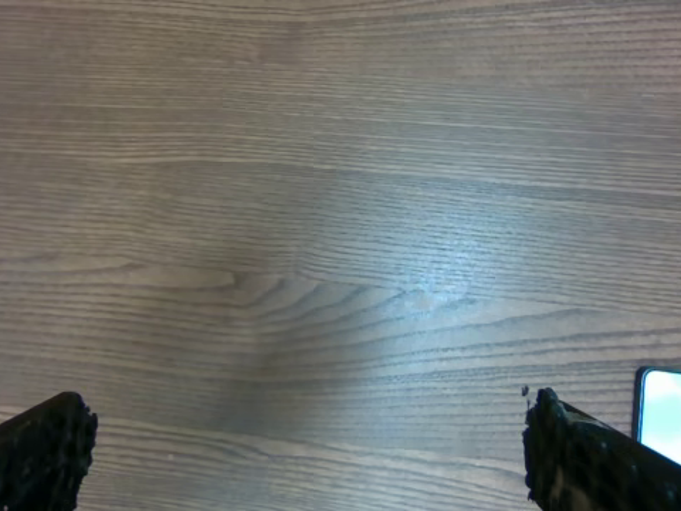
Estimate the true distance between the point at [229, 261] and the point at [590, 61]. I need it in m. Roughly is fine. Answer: That's roughly 0.33m.
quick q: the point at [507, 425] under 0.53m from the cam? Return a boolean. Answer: true
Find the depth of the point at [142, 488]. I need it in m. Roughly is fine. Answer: Roughly 0.35m.
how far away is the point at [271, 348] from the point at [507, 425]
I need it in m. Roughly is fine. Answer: About 0.19m, straight-line.
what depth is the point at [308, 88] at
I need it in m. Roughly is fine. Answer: Roughly 0.37m.
